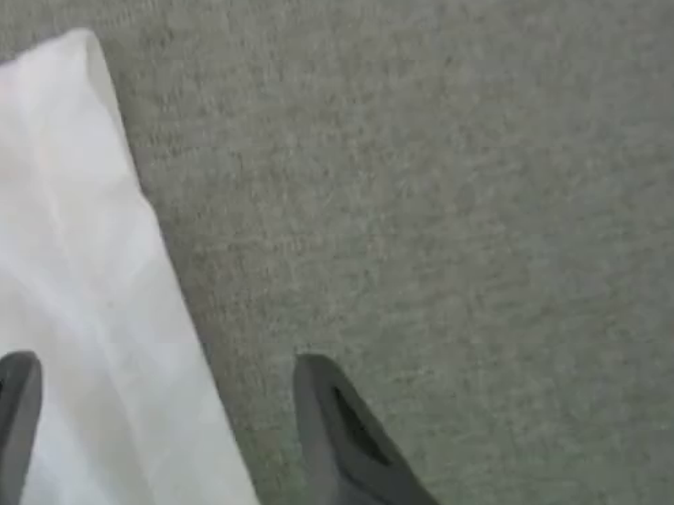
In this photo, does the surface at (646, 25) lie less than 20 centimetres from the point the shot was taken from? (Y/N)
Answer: Y
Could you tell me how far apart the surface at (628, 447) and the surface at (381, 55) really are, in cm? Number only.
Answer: 8.3
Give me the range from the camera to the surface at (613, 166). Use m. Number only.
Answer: 0.138
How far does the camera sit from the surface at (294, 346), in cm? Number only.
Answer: 12.5
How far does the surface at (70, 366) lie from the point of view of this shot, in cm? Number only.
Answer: 11.5
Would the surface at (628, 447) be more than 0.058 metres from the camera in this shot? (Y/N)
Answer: Y
